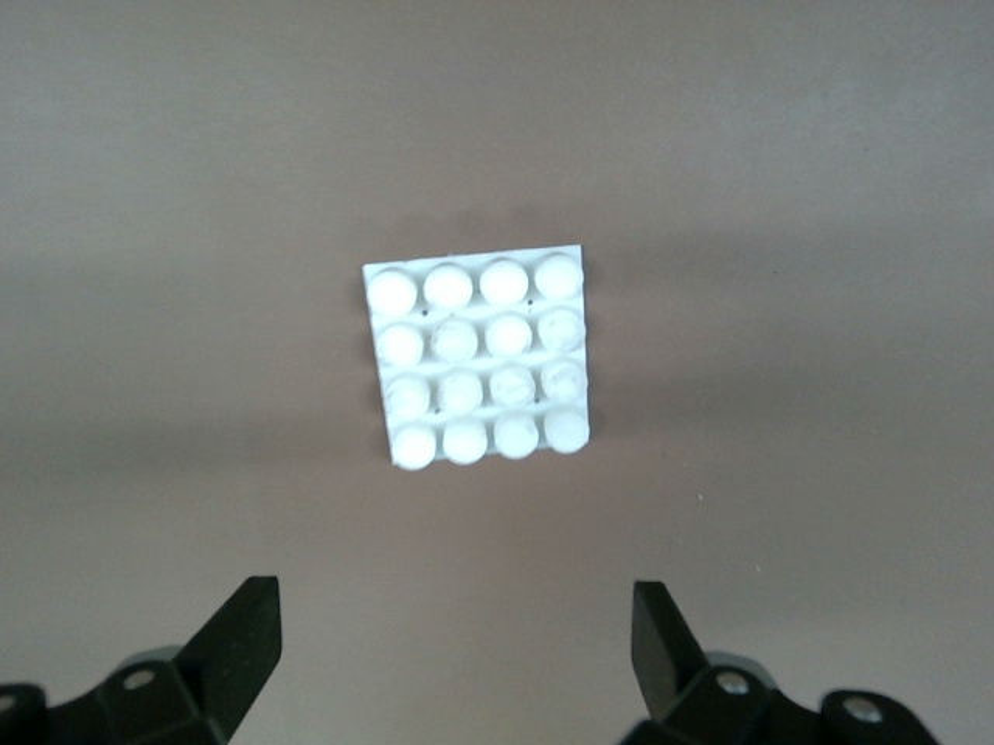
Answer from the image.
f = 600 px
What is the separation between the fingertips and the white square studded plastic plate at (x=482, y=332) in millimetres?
218
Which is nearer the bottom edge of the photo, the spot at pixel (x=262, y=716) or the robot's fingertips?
the spot at pixel (x=262, y=716)
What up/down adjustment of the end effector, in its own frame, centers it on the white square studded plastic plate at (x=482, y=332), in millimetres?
up: 61
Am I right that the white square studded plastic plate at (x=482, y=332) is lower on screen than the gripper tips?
no
